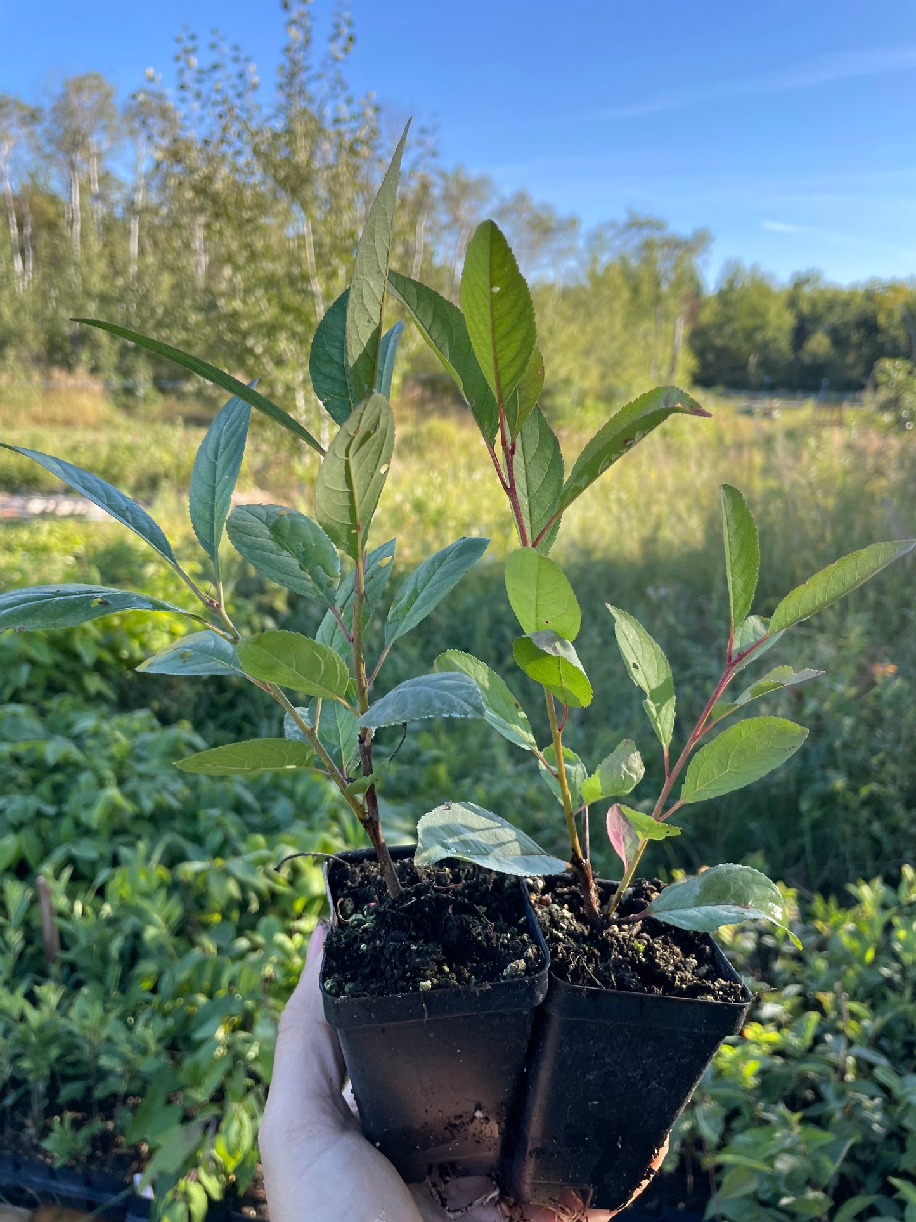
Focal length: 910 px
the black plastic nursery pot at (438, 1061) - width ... 54 millimeters.
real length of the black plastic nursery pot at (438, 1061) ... 97 millimeters.
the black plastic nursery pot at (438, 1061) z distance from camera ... 273 millimeters.
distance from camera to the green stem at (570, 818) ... 273 millimeters.
